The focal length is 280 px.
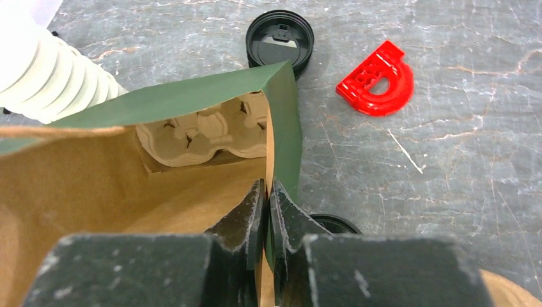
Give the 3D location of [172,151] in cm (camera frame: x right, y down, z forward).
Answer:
(-11.6, -0.3, 33.1)

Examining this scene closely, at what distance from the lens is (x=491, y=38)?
0.365 meters

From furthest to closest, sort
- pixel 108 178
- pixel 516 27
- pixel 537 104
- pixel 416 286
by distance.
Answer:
pixel 516 27
pixel 537 104
pixel 108 178
pixel 416 286

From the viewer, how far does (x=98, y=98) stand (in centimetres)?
31.5

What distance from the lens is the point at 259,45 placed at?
1.250 ft

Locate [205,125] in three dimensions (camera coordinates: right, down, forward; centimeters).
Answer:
(-7.6, -3.4, 32.6)

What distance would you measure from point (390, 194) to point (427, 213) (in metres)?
0.045

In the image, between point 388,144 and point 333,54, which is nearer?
point 388,144

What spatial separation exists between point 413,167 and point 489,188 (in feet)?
0.277

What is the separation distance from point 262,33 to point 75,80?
0.236m

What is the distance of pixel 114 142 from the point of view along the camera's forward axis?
0.280 m

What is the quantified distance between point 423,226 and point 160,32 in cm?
51.9

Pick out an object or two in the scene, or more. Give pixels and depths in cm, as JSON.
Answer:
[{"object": "loose black lid", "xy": [280, 38], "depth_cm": 38.4}, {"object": "pulp cup carrier", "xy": [205, 131], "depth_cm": 32.9}]

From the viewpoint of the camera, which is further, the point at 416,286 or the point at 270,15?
the point at 270,15

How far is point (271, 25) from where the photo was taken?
1.271 ft

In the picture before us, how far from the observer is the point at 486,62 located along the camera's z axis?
359 millimetres

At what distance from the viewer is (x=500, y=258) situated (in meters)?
0.302

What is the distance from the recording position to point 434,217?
1.069ft
